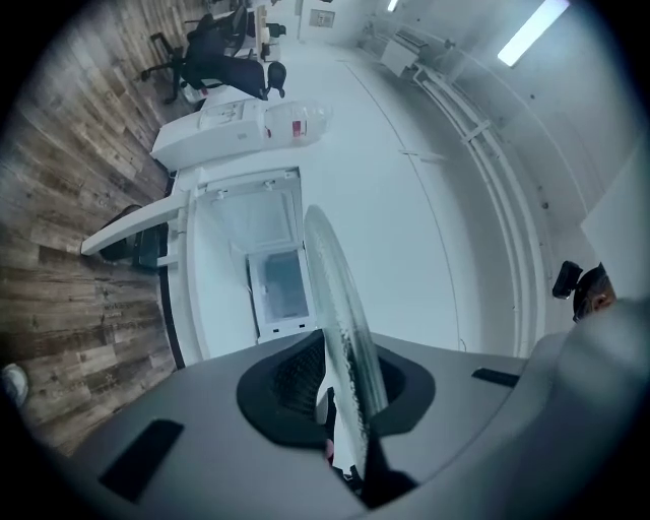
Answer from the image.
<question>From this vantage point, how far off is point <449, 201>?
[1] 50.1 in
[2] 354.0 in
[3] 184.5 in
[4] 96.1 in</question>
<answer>1</answer>
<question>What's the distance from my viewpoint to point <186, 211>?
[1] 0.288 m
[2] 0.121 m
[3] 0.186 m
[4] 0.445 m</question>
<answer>1</answer>
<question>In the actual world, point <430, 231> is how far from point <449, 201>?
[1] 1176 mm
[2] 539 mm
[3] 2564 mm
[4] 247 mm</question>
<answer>2</answer>
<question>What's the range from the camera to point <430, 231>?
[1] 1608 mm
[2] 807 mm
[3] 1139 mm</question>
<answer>3</answer>
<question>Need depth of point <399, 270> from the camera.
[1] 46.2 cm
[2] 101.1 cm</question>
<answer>2</answer>
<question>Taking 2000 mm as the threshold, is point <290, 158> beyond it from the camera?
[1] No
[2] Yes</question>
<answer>1</answer>
